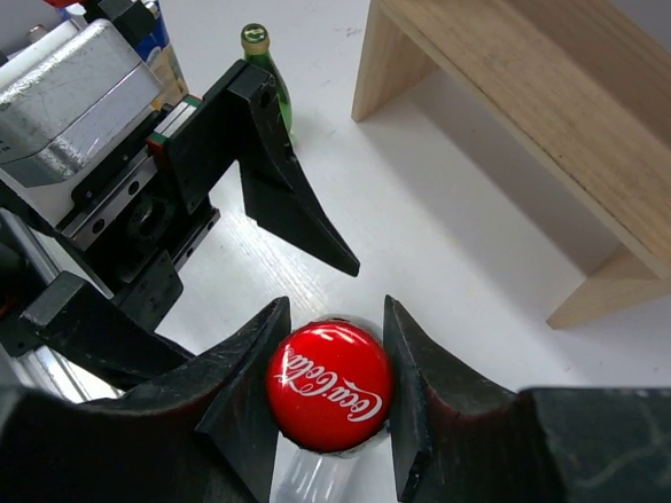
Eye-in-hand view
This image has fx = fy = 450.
- farther from viewpoint the red cap at pixel (328, 380) vs the point at (160, 355): the point at (160, 355)
- camera range to the point at (133, 245): 8in
- measured distance the red cap at pixel (328, 380) to the point at (650, 186): 17in
- Euclidean the point at (260, 81)–the point at (160, 355): 5in
